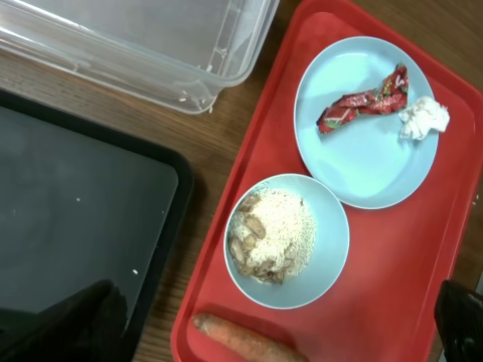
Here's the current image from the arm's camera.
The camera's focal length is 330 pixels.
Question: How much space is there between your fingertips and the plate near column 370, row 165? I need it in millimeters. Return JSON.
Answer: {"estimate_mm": 297}

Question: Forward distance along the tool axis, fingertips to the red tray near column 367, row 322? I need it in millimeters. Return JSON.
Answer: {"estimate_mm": 193}

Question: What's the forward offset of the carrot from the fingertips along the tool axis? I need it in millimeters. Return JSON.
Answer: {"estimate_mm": 131}

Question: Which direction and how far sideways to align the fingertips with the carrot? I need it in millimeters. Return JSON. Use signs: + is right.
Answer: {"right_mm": -22}

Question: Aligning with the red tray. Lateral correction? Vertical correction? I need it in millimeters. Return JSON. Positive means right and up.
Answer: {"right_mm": 100, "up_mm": -236}

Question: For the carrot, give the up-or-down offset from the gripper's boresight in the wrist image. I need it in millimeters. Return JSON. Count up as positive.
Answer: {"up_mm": -196}

